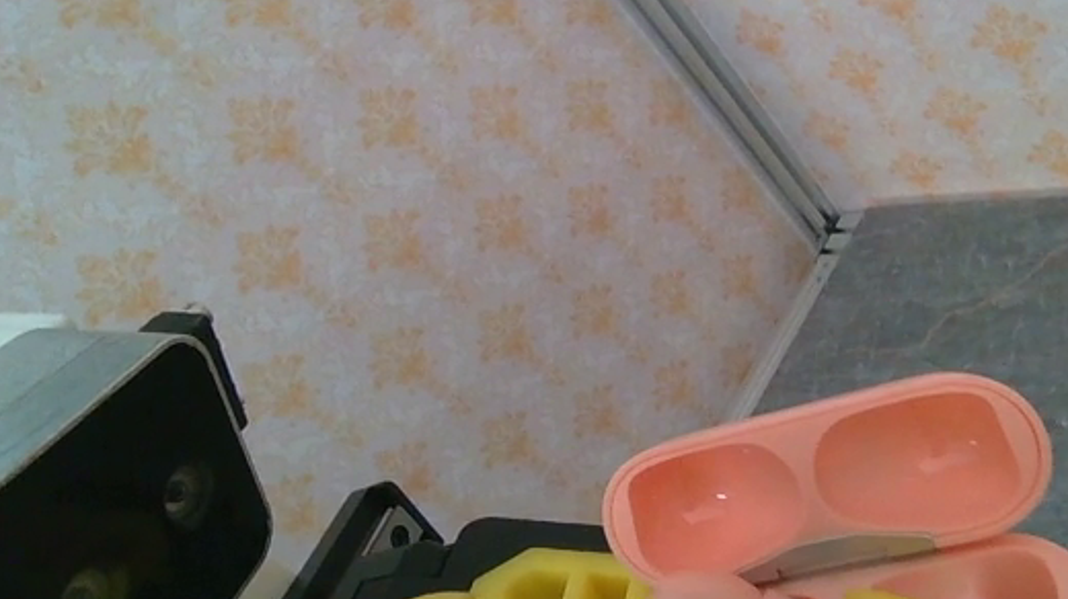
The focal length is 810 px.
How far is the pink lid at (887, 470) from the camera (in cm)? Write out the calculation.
Physical size ≈ 6.1 cm
Edge pixels: (604, 527), (1047, 438)
Size in the image = sqrt((1047 - 604)^2 + (527 - 438)^2) = 452 px
Distance from the camera = focal length * physical size / size in the image = 810 * 6.1 / 452 = 10.9 cm
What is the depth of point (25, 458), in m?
0.09
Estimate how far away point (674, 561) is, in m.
0.12
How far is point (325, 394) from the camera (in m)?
0.62
